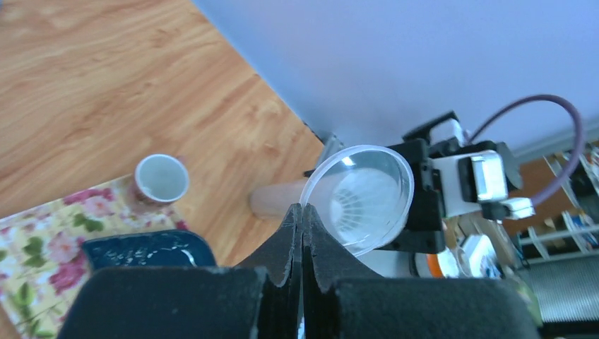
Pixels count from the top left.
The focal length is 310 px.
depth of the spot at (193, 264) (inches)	18
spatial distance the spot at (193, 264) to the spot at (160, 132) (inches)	9
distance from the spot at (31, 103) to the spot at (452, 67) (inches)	30
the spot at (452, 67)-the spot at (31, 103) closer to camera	spot at (31, 103)
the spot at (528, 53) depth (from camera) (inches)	24
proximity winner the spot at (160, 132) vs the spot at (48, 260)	spot at (48, 260)
